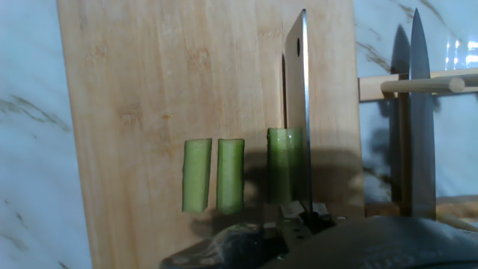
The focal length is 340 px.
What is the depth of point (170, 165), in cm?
28.2
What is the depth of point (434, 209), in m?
0.282
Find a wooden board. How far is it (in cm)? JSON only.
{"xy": [173, 60], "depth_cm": 27.4}
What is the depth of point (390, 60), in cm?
29.4
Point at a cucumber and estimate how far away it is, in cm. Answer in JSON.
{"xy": [196, 167], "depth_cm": 27.2}
